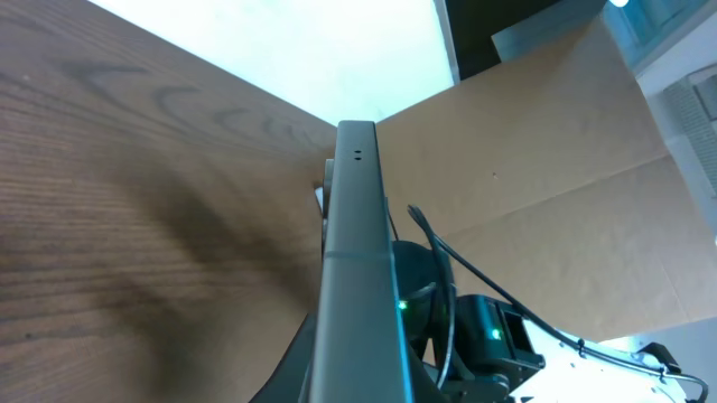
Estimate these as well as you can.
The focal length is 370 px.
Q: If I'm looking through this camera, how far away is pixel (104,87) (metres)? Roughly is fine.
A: 0.38 metres
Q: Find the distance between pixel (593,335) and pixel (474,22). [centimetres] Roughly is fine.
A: 87 centimetres
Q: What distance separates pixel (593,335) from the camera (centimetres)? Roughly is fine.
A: 94 centimetres
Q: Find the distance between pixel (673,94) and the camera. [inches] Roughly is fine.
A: 107 inches
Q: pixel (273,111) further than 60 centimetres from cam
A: yes
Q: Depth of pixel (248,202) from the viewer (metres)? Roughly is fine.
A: 0.54 metres
